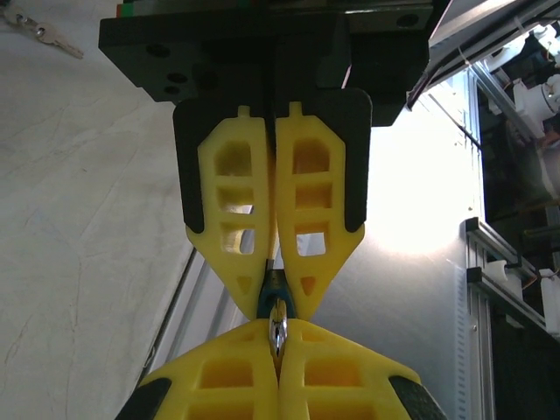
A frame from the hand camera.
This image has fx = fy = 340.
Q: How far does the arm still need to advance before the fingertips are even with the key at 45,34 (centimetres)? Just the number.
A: 28.2
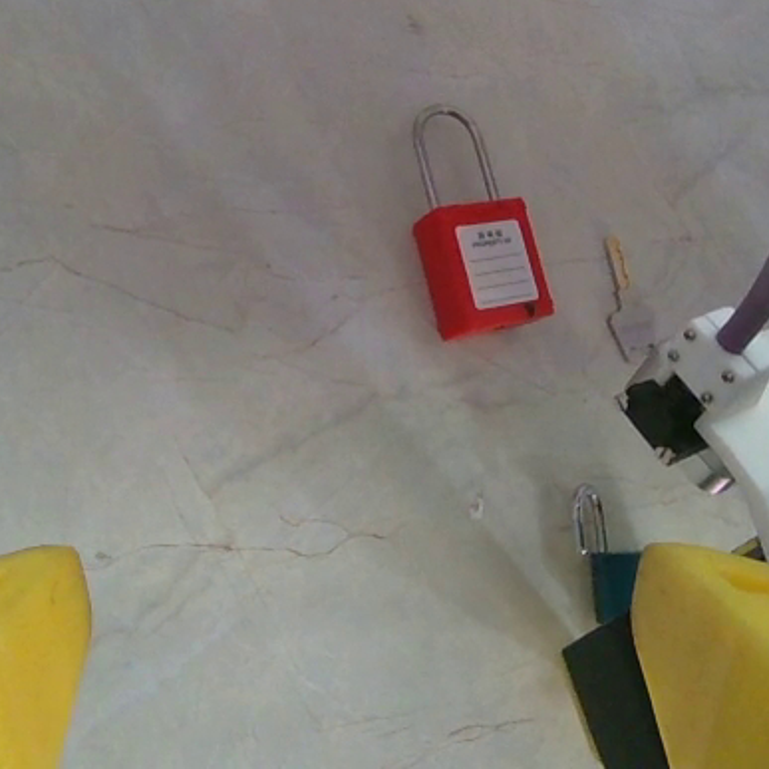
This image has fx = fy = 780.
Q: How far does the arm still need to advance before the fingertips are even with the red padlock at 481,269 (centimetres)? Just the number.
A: 18.1
